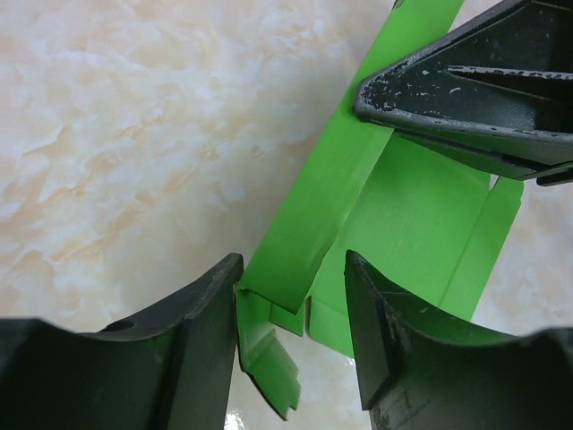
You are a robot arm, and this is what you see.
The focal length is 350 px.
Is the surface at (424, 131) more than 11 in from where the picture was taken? No.
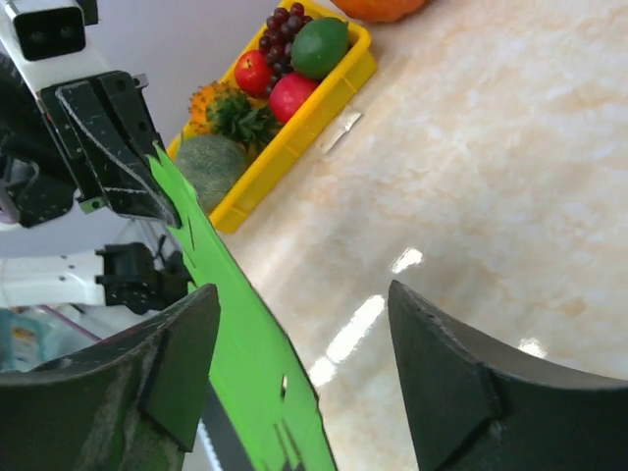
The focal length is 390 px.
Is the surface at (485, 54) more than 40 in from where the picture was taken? No.
